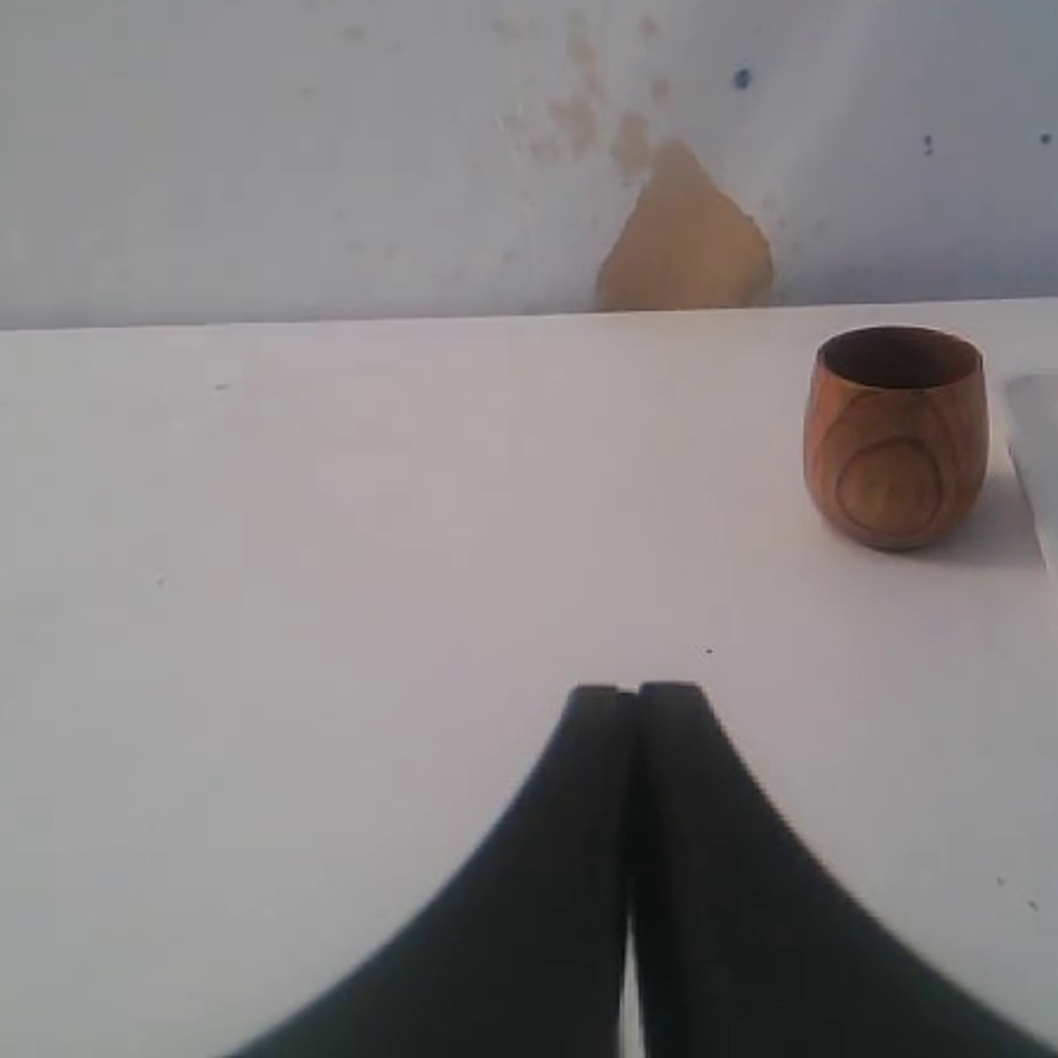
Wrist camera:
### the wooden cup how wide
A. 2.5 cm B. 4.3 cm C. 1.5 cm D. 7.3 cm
D

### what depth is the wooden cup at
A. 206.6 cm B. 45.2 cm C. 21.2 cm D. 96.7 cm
B

